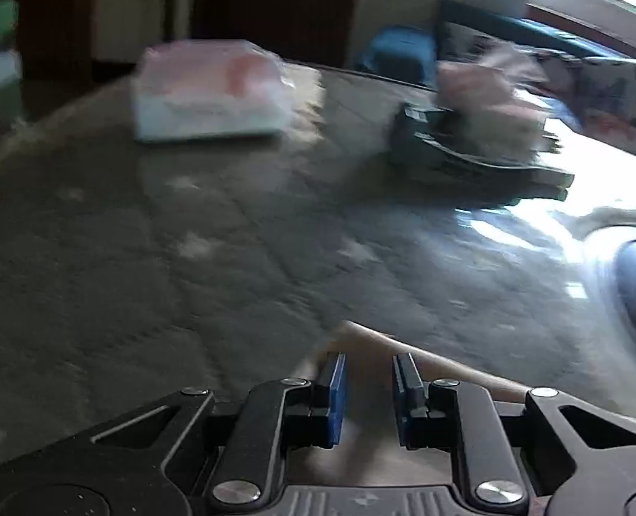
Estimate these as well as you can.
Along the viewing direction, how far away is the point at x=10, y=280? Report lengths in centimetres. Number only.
20.0

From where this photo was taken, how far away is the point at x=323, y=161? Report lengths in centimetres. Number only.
33.2

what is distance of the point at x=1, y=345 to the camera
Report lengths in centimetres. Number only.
16.9

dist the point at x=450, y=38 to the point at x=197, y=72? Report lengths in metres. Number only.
1.684

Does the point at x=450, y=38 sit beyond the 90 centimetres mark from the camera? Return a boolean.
True

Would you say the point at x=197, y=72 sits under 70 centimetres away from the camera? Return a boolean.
True

